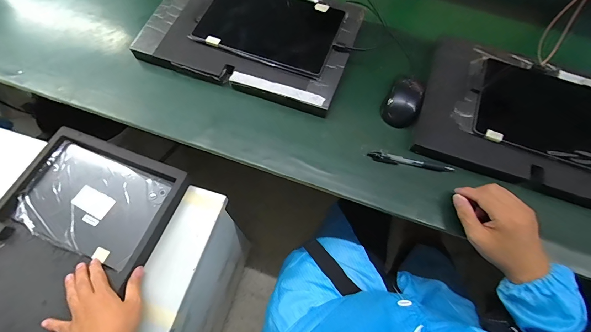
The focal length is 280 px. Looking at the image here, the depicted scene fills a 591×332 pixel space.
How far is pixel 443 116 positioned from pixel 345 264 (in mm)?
323

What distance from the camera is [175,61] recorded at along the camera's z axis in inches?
20.42

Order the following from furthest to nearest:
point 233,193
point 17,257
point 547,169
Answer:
point 233,193 > point 17,257 > point 547,169

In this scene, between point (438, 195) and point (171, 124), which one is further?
point (171, 124)

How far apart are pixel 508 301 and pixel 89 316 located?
0.604 meters

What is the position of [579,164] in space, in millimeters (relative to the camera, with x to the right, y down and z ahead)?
(440, -3, 441)

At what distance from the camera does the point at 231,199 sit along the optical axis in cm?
108.2

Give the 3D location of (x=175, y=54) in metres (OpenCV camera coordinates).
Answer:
(-0.219, -0.204, 0.520)

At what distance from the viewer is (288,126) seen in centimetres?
49.4

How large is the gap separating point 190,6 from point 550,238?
2.422 ft

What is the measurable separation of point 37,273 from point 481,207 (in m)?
0.726

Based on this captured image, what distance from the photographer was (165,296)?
0.496m

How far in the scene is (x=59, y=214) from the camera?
524 millimetres

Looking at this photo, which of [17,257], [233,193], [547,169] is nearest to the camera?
[547,169]

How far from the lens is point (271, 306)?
1.788 feet

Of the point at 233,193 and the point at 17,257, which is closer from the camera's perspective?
the point at 17,257

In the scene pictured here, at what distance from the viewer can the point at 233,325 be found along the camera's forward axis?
0.977 metres

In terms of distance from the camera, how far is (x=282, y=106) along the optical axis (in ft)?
1.671

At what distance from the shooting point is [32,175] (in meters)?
0.550

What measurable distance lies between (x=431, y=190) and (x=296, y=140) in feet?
0.763

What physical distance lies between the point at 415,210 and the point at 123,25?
663 mm

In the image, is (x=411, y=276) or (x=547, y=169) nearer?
(x=547, y=169)

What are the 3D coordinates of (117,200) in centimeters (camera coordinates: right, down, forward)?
(-33.9, 6.6, 54.3)
